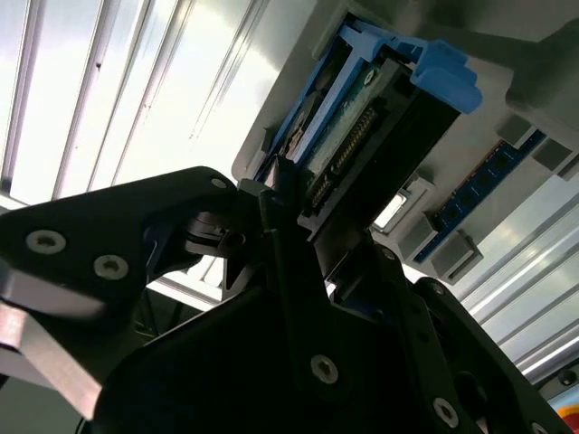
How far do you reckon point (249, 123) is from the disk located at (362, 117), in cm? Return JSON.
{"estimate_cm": 16.2}
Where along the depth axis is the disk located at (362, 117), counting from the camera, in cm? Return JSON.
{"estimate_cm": 10.8}
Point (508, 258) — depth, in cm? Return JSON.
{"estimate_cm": 31.4}
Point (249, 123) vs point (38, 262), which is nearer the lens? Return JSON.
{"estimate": "point (38, 262)"}
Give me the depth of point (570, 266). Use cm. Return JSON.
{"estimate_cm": 31.5}
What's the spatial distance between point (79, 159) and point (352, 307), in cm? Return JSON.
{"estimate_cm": 25.6}
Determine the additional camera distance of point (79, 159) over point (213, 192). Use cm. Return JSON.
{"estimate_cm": 17.5}
